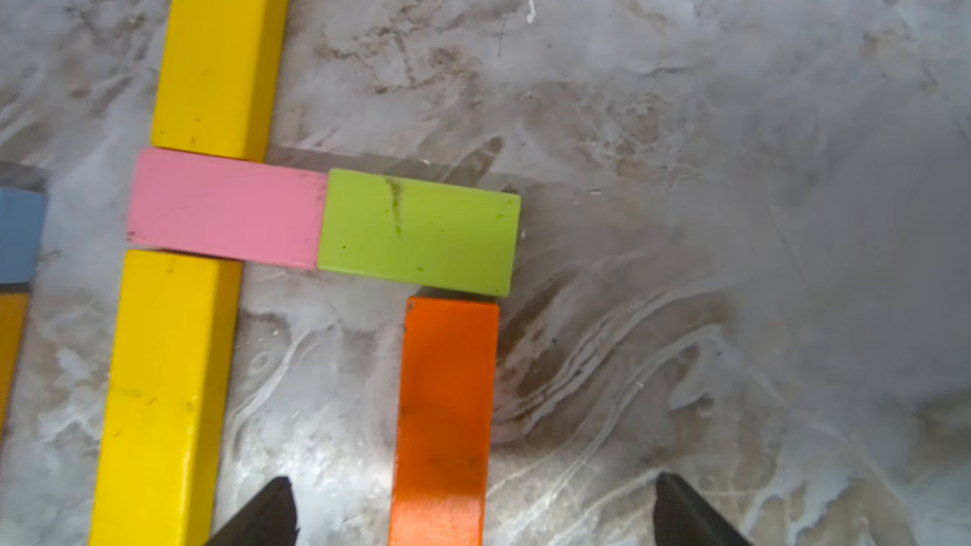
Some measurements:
To line the gripper up with the orange leg, it needs to move one centimetre left.
Moving straight along its axis, the tool tip reaches the level of the green block after six centimetres.
The forward offset of the orange leg from the gripper's fingertips along the gripper's pointing direction is three centimetres.
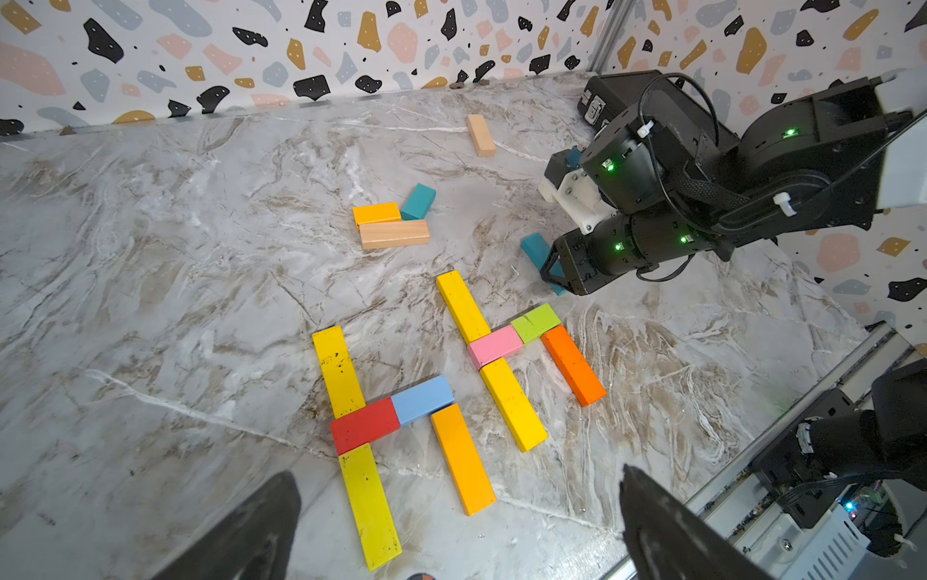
Moving straight along its axis, the tool tip reaches the level of the long yellow block after twenty-eight centimetres.
